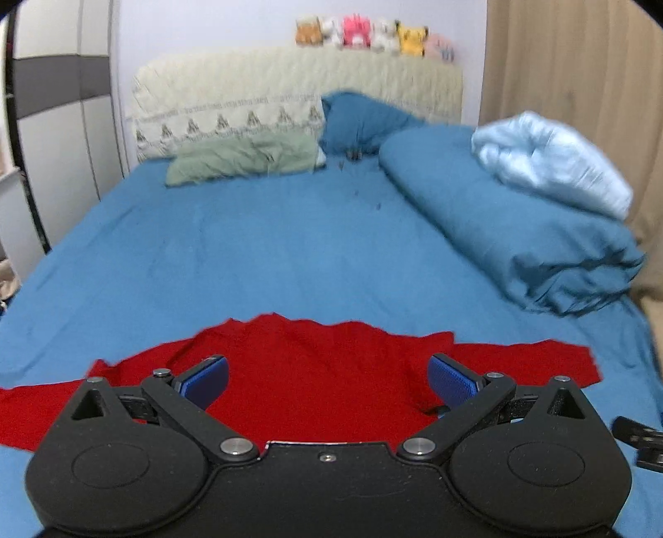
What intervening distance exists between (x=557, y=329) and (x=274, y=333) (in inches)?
20.87

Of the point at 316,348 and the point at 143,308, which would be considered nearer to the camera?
the point at 316,348

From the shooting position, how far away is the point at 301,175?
3.593 feet

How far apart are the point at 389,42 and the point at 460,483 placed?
1.781 metres

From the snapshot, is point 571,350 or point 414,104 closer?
point 571,350

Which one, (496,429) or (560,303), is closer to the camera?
(496,429)

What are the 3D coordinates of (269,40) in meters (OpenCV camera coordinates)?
(-0.302, -1.252, 1.162)

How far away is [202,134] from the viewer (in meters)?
1.300

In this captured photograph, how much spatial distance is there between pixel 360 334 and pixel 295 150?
89.8cm

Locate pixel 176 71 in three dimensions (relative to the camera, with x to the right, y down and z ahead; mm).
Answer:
(-765, -1084, 1119)

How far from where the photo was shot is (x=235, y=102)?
1253 mm

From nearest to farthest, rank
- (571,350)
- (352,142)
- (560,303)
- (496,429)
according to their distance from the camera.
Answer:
(496,429) < (571,350) < (560,303) < (352,142)

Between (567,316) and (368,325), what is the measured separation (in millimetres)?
448

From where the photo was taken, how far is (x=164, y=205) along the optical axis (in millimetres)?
894

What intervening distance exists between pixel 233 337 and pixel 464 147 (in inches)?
33.69

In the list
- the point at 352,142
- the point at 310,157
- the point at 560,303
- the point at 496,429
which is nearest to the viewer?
the point at 496,429

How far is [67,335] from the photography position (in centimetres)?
43.1

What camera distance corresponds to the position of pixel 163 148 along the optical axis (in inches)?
50.97

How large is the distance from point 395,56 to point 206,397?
169.6 cm

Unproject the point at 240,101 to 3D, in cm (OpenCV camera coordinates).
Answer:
(-43.0, -90.8, 125.6)

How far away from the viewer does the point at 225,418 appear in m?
0.358

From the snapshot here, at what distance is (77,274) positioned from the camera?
1.891 feet

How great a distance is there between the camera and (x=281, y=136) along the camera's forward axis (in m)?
1.170
